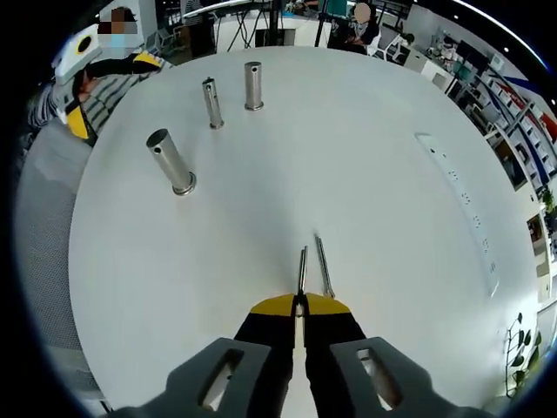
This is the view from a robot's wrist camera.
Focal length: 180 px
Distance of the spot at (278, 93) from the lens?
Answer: The distance between the lens and the spot at (278, 93) is 239 mm.
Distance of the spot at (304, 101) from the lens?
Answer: The distance between the lens and the spot at (304, 101) is 233 mm.
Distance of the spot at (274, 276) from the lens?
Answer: The distance between the lens and the spot at (274, 276) is 135 mm.
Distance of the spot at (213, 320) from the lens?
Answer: The distance between the lens and the spot at (213, 320) is 115 mm.
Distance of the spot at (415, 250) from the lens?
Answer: The distance between the lens and the spot at (415, 250) is 153 mm.
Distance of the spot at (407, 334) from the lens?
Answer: The distance between the lens and the spot at (407, 334) is 117 mm.
